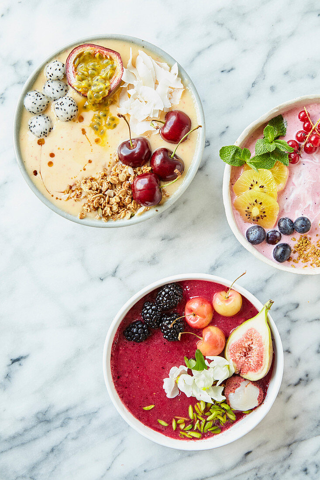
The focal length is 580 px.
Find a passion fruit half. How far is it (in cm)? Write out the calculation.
Pixel: (94, 71)
Opposite edges: (73, 49), (114, 92)
Size in pixels = sqrt((114 - 73)**2 + (92 - 49)**2) = 59 px
True size ~ 4.7 cm
Distance = focal length * true size / size in pixels = 580 * 4.7 / 59 = 46.2 cm
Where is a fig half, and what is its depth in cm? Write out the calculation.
Pixel: (251, 346)
Opposite edges: (245, 378), (269, 300)
Size in pixels = sqrt((269 - 245)**2 + (378 - 300)**2) = 82 px
True size ~ 6.7 cm
Distance = focal length * true size / size in pixels = 580 * 6.7 / 82 = 47.4 cm
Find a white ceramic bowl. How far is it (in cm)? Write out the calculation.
Pixel: (186, 176)
Opposite edges: (13, 132), (205, 138)
Size in pixels = sqrt((205 - 13)**2 + (138 - 132)**2) = 192 px
True size ~ 15.4 cm
Distance = focal length * true size / size in pixels = 580 * 15.4 / 192 = 46.5 cm
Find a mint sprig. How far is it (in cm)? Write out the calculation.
Pixel: (262, 149)
Opposite edges: (225, 162), (285, 133)
Size in pixels = sqrt((285 - 225)**2 + (162 - 133)**2) = 67 px
True size ~ 5.4 cm
Distance = focal length * true size / size in pixels = 580 * 5.4 / 67 = 46.7 cm
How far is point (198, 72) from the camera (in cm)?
52.2
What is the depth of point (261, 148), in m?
0.468
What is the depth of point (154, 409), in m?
0.498
